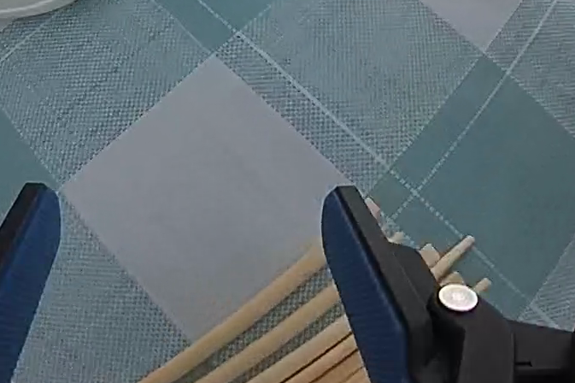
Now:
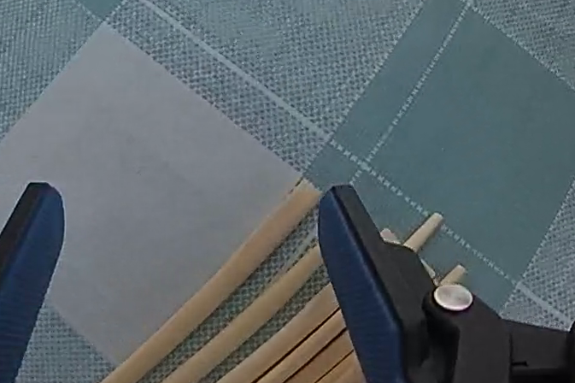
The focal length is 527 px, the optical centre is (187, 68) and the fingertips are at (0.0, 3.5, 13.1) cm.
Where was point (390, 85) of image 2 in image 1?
[440, 131]
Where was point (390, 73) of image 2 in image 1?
[441, 120]
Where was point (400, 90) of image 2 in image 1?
[448, 135]
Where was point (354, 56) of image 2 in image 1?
[414, 104]
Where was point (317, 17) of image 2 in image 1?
[387, 70]
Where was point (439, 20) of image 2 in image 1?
[483, 82]
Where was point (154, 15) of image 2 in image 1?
[255, 54]
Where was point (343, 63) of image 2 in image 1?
[405, 109]
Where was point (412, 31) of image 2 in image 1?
[461, 89]
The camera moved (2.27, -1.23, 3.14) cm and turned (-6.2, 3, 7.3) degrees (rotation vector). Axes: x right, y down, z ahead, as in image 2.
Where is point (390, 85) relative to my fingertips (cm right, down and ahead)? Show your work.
Same point in image 1: (440, 131)
Lens distortion: large, but it has little effect on this depth
Without the rotation = (440, 131) rotated by (6.2, -3, -7.3) degrees = (408, 43)
Parallax in y = 43 - 85 = -42 px
Pixels from centre = 43 - 68 = -25 px
Depth = (focal length · move down - pixels from centre · move ahead) / parallax = (527 · (-1.23) - (-25) · 3.14) / (-42) = (-648.21 - (-78.5)) / (-42) = -569.71 / (-42) = 13.6 cm
Right of the camera ≈ 5.5 cm
Down from the camera ≈ 0.5 cm
Offset = (right, down, depth) - fingertips = (5.5, 0.5, 13.6) - (0.0, 3.5, 13.1) = (5.5, -3.0, 0.5) cm
Between the fingers? no
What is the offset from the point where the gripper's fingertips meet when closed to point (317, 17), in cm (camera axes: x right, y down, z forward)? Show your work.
Same point in image 1: (387, 70)
Lens distortion: too large to triangulate
Depth ≈ 15.3 cm
Right of the camera = (x - centre x) · depth / focal length = (317 - 187) · 15.3 / 527 = 3.8 cm
Down from the camera = (y - centre y) · depth / focal length = (17 - 68) · 15.3 / 527 = -1.5 cm
Offset = (right, down, depth) - fingertips = (3.8, -1.5, 15.3) - (0.0, 3.5, 13.1) = (3.8, -5.0, 2.2) cm
Between the fingers? no
